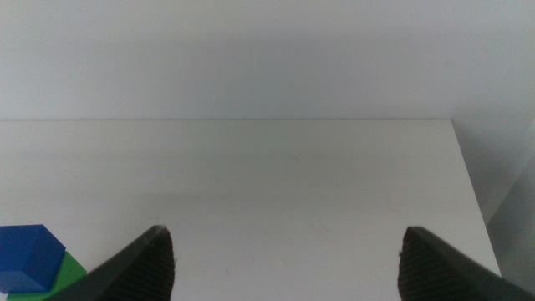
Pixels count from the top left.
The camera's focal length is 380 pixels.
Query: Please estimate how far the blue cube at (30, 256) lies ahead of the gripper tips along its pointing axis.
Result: Close to 20.3 cm.
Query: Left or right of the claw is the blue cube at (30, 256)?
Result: The blue cube at (30, 256)? left.
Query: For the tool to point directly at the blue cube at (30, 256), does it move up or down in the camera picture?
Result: Down, toward the blue cube at (30, 256).
